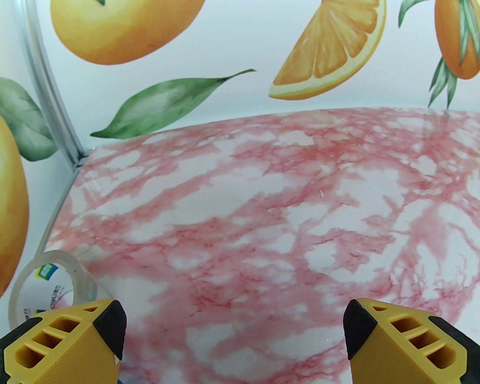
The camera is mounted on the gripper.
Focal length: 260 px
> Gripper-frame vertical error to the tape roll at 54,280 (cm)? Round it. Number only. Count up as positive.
-7
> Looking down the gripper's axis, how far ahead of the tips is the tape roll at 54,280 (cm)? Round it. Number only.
6
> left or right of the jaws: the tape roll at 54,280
left
